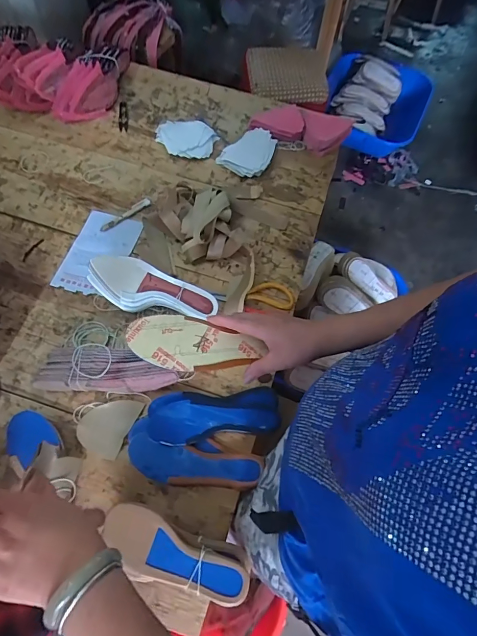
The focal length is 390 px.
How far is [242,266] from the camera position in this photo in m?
0.859

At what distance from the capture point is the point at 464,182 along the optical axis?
1.989m

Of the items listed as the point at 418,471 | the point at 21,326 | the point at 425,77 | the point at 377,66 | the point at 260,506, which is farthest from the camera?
the point at 425,77

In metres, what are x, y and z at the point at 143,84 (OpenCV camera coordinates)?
(-0.267, -0.654, 1.082)

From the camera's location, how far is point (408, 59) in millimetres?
2341

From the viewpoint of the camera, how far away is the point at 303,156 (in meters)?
1.020

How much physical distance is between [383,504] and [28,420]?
0.641 meters

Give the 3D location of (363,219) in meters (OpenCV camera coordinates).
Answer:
(0.608, -0.477, 1.874)

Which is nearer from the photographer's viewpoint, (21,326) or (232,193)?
(21,326)

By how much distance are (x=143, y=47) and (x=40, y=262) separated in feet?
3.627

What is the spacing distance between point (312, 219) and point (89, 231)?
1.713ft

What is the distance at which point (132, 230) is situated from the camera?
88.8 centimetres

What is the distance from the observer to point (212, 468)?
0.674 m

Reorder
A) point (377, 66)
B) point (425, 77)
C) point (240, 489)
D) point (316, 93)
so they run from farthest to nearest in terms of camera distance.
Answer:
point (425, 77) > point (377, 66) > point (316, 93) > point (240, 489)

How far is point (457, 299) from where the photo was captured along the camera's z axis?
0.265 m

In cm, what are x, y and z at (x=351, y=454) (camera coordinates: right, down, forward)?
(7.7, 9.2, 26.2)

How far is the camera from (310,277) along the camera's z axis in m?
1.291

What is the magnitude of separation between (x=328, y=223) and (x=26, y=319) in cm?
138.4

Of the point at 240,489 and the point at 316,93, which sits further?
the point at 316,93

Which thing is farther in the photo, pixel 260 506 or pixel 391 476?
pixel 260 506

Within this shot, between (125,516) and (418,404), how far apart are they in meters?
0.474

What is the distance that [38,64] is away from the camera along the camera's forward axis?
36.09 inches

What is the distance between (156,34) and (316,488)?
68.13 inches
